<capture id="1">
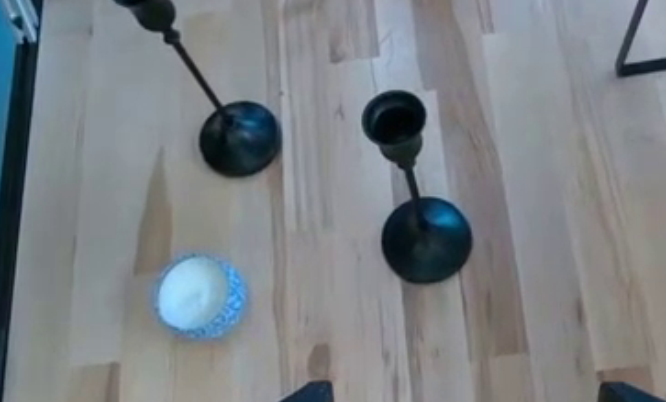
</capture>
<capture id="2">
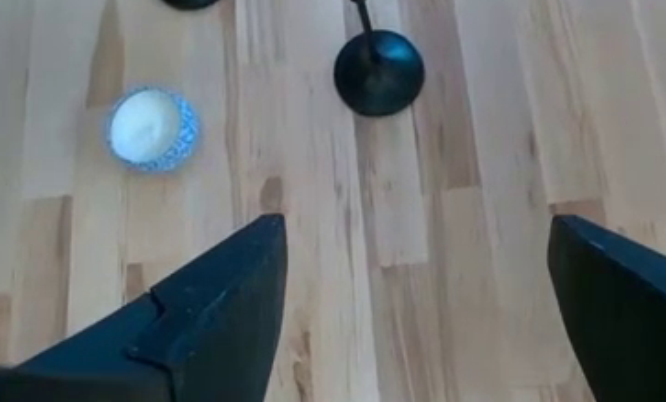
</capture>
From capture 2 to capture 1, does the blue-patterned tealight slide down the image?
Yes

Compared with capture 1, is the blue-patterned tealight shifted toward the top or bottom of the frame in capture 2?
Top

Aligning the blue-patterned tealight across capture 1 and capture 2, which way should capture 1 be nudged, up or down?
Up

